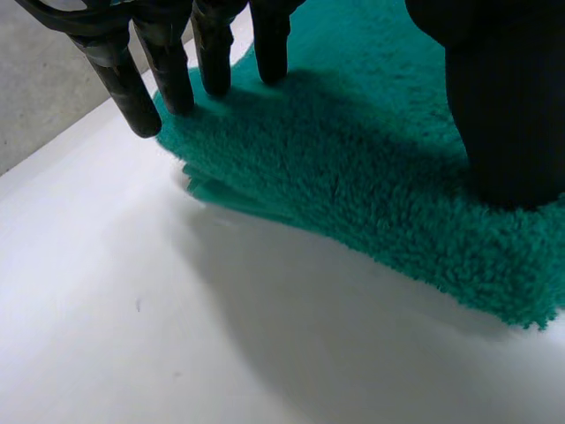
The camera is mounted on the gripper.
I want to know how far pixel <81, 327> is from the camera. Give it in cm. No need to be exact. 17 centimetres
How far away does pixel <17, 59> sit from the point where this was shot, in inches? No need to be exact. 20 inches
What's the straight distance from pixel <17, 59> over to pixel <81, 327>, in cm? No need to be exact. 52 centimetres
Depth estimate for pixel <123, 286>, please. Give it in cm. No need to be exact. 18 centimetres
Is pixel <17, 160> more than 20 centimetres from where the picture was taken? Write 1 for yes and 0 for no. 1
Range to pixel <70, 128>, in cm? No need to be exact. 55 centimetres
